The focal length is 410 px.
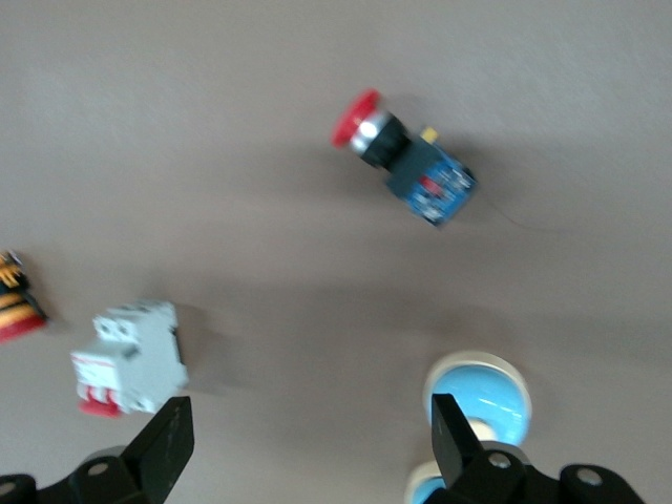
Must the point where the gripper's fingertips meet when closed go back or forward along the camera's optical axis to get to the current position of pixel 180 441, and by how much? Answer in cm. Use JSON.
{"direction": "back", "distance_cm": 2.7}

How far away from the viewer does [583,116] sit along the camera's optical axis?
0.208 meters

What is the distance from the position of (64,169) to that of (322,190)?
21.8 cm

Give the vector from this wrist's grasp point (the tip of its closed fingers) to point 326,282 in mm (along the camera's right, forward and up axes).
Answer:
(2, 118, 39)

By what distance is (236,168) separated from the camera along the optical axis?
27.7 cm

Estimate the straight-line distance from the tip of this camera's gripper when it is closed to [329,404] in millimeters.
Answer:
156

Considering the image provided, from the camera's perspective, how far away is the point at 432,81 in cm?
22.5

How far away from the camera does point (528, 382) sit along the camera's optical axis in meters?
0.258

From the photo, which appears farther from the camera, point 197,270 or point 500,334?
point 197,270

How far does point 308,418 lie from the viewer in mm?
319

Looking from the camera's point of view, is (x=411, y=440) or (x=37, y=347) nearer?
(x=411, y=440)

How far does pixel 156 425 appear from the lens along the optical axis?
0.124 m

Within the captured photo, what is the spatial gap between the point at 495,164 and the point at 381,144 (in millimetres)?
67

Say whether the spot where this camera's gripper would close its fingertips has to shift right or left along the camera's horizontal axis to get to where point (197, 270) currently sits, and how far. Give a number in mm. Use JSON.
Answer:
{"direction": "left", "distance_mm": 97}

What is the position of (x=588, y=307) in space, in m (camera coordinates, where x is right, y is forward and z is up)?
(0.145, 0.234, -0.031)

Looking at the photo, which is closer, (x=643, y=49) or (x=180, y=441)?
(x=180, y=441)

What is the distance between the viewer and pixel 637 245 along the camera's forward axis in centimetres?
21.8

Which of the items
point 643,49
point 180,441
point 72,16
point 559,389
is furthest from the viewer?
point 72,16

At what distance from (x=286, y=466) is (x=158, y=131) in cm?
28.5

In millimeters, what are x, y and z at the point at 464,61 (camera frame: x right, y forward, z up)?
(68, 217, 104)

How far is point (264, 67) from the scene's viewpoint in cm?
25.1

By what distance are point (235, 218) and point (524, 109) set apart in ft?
0.636

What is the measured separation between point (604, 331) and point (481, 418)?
88 mm

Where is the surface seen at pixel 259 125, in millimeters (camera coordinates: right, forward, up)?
(-51, 263, 83)

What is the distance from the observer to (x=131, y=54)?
0.903 ft

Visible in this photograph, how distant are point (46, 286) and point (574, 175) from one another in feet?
1.394

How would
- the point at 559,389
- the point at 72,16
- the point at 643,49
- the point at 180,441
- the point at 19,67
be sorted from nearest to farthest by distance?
1. the point at 180,441
2. the point at 643,49
3. the point at 559,389
4. the point at 72,16
5. the point at 19,67
